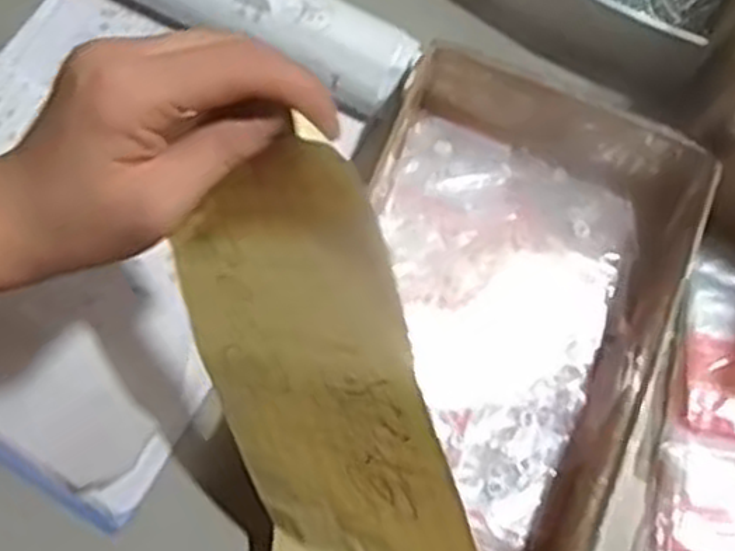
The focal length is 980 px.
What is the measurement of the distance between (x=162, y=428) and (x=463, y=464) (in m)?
0.17

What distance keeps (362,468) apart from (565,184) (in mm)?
240

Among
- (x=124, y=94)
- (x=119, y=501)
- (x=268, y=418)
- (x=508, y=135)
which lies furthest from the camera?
(x=508, y=135)

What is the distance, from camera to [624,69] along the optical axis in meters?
0.62

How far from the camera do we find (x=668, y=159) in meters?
0.56

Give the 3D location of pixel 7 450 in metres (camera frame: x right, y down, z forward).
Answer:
(-0.196, 0.095, 0.529)

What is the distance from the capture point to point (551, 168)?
0.59 metres

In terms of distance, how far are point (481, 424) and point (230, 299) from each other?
0.19 meters

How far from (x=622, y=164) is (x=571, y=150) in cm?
3.0

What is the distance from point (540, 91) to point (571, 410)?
0.585 ft

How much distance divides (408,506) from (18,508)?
0.22 metres

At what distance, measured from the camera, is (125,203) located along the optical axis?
1.096 feet

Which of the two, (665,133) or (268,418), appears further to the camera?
(665,133)

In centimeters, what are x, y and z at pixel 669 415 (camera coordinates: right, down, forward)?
(16.5, 7.6, 55.1)

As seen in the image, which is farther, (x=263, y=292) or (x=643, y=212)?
(x=643, y=212)

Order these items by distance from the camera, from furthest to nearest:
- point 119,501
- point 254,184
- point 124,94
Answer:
point 119,501
point 254,184
point 124,94

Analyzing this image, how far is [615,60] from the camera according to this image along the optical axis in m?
0.62

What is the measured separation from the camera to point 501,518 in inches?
20.81

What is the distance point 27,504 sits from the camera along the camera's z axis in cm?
51.9

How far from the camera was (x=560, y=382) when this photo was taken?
556mm

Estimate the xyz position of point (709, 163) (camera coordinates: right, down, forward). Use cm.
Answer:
(18.2, -6.0, 53.0)

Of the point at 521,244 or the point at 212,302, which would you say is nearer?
the point at 212,302

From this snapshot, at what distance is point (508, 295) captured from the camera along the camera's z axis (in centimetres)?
55.6
